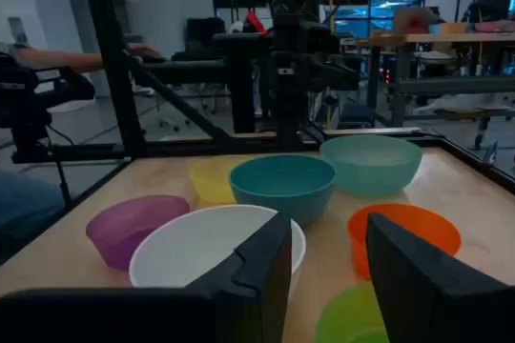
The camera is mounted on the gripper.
| hand lateral shift for the white bowl @ (x=195, y=241) | Left: 0.12 m. |
| hand lateral shift for the orange bowl @ (x=420, y=220) | Right: 0.14 m. |
| the white bowl @ (x=195, y=241) camera range | 0.33 m. |
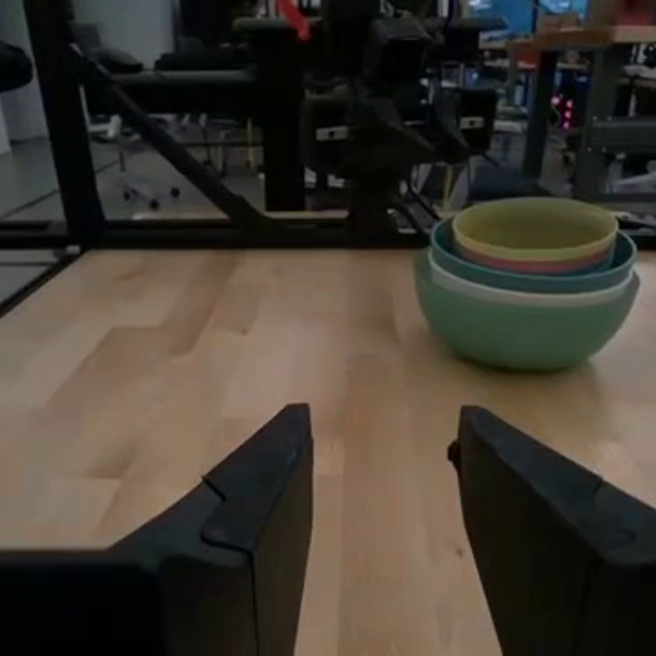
| hand lateral shift for the white bowl @ (x=447, y=281) | Right: 0.08 m. |
| hand lateral shift for the yellow bowl @ (x=553, y=230) | Right: 0.18 m. |
| the yellow bowl @ (x=553, y=230) camera range | 0.47 m. |
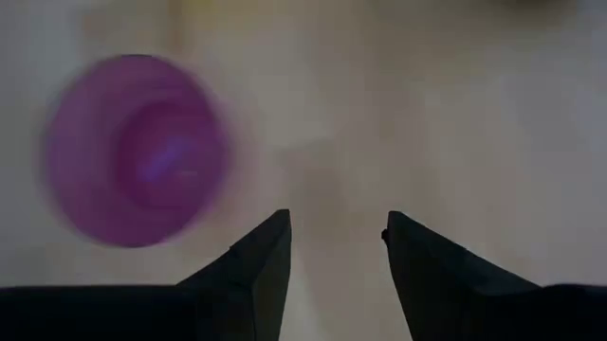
| hand lateral shift for the purple bowl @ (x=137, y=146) | Left: 0.14 m. |
| the purple bowl camera range | 0.23 m. |
